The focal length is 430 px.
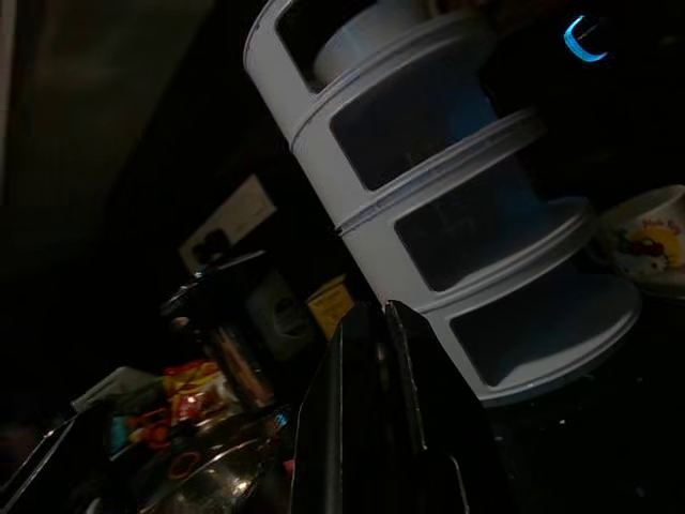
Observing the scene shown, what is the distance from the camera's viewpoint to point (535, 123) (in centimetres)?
37.7

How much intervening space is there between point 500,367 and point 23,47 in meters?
0.72

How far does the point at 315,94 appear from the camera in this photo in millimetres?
396

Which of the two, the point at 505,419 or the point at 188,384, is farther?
the point at 188,384

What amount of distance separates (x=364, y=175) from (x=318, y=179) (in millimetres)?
57

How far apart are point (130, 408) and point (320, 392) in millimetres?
1008

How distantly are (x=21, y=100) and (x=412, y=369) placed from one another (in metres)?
0.83

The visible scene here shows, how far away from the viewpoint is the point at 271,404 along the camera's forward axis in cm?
63.6

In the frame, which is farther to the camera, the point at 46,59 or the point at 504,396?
the point at 46,59

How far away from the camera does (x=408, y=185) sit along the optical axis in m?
0.38

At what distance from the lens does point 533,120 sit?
0.38 meters

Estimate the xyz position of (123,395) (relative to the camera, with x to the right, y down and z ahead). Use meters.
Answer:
(-0.466, 0.319, 0.928)

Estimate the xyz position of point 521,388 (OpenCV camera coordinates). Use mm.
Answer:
(160, 123, 376)

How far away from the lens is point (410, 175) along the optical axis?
0.38 meters

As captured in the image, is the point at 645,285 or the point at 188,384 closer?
the point at 645,285

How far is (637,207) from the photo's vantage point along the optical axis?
1.401 ft

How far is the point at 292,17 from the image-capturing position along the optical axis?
15.96 inches

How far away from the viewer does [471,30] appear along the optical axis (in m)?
0.38

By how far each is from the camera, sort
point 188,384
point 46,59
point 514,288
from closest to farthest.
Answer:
point 514,288 → point 46,59 → point 188,384

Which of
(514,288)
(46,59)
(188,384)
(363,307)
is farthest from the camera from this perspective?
(188,384)

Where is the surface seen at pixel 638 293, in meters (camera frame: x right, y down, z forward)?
(0.285, 0.044, 0.406)

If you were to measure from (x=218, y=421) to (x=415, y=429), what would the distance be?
814 millimetres

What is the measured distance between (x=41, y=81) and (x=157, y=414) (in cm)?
65.2
